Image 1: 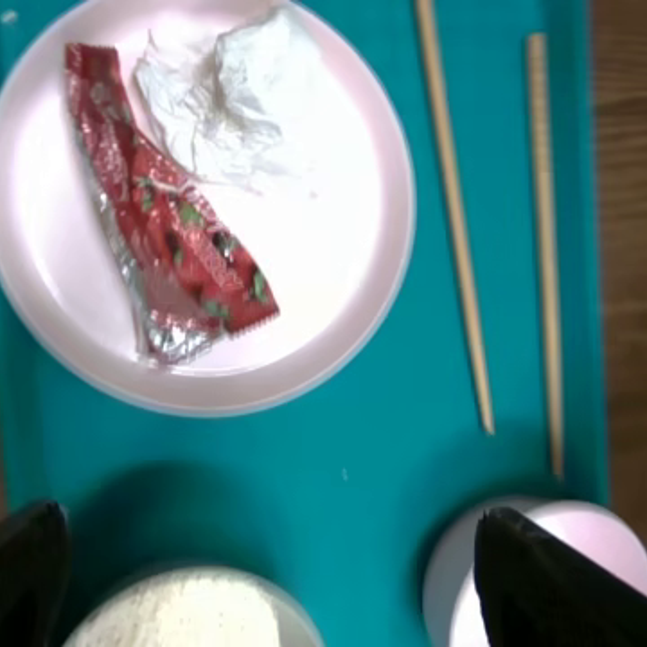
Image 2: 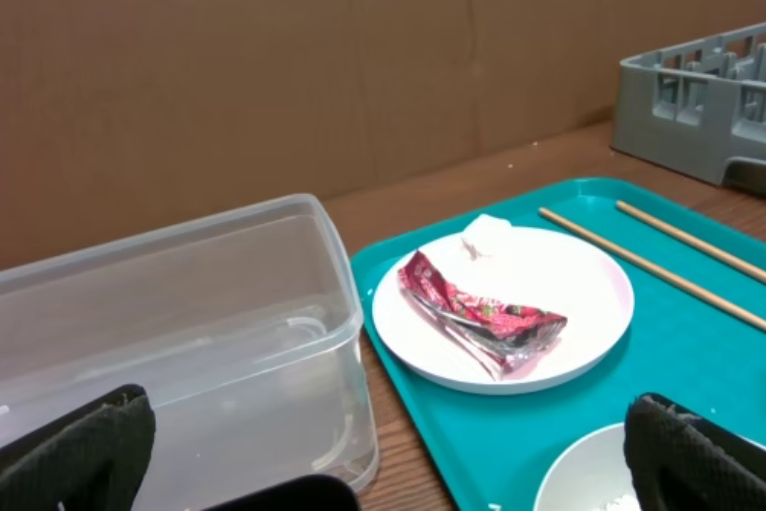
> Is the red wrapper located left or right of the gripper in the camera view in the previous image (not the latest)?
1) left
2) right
1) left
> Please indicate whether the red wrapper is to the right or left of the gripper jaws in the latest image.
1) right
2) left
1) right
